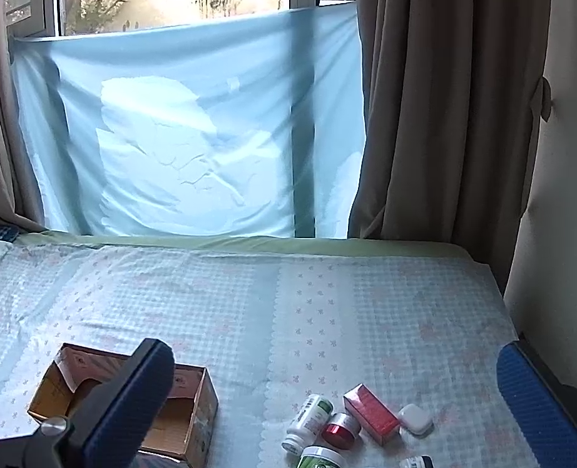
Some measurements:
1. Pixel (359, 185): how much farther than pixel (431, 348)? [centimetres]
roughly 32.4 cm
2. Estimate the distance that separates pixel (430, 72) and pixel (456, 433). [centimetres]
roughly 76.5 cm
3. How far away does pixel (286, 195) sit from the point where this was shot? [centimetres]
roughly 129.9 cm
4. Does pixel (430, 72) fall at a range of less than 50 cm from the camera? Reply YES or NO.
NO
5. For this image, determine the depth of pixel (398, 454). [centimetres]
roughly 53.1 cm
